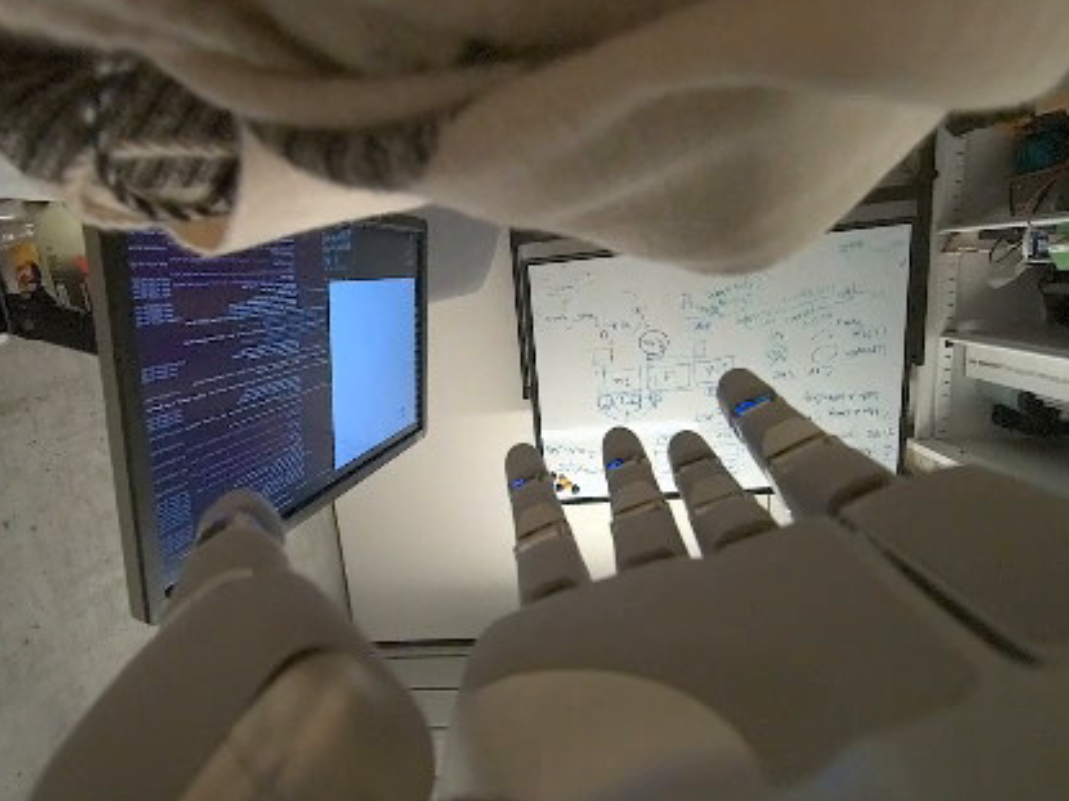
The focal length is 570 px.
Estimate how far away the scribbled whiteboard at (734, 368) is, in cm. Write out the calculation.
Real span ≈ 114.8 cm
Opposite edges: (536, 390), (903, 350)
Span in pixels = √((903 − 536)² + (390 − 350)²) = 369 px
Distance from the camera = focal length × real span / span in pixels = 570 × 114.8 / 369 = 177.3 cm
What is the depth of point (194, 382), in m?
0.554
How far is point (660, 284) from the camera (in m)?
1.813
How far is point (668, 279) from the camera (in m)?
1.807
